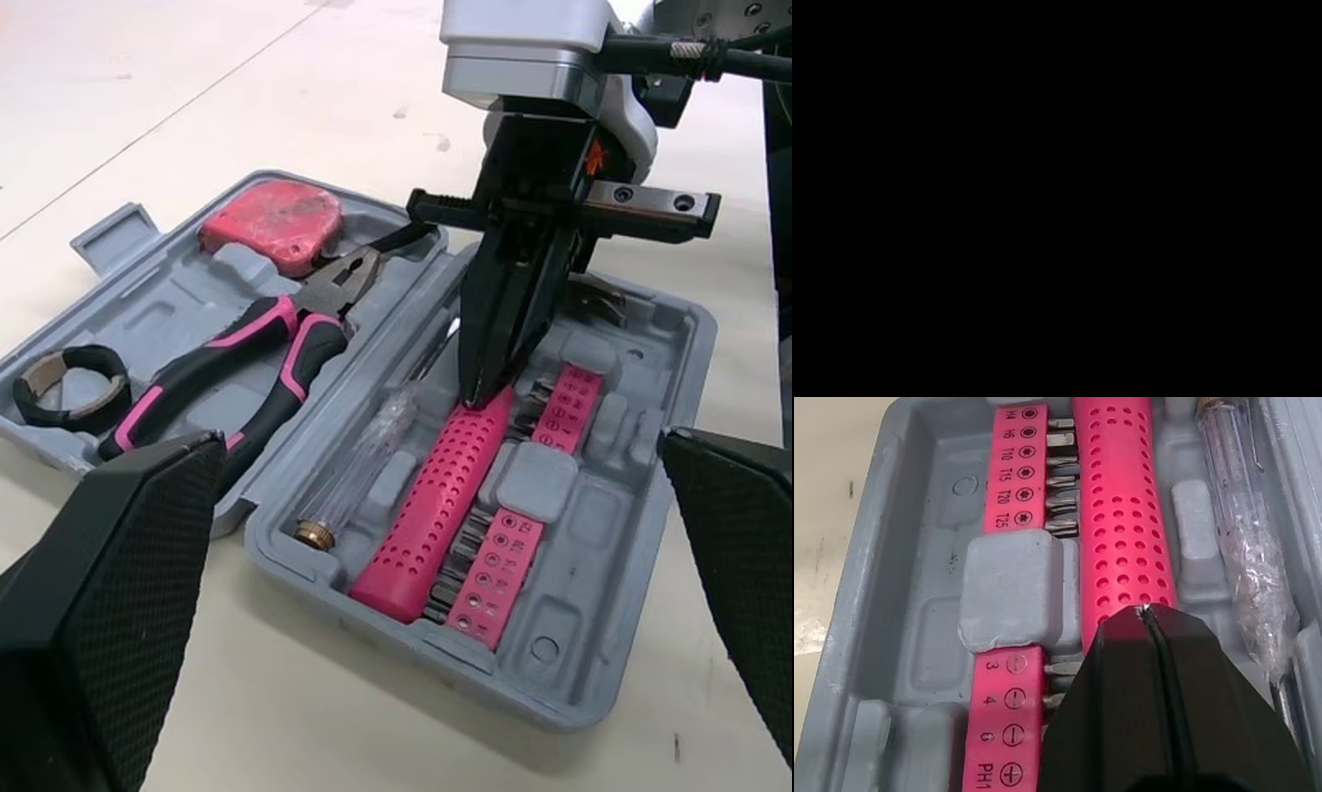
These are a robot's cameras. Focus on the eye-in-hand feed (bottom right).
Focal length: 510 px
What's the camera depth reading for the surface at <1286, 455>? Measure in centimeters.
12.3
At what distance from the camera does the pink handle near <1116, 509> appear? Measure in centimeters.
12.6
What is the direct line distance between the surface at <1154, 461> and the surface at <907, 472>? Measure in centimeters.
7.3
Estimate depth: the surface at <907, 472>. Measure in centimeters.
15.2
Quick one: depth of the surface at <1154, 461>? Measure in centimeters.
14.4
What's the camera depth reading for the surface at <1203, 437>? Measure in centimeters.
13.9
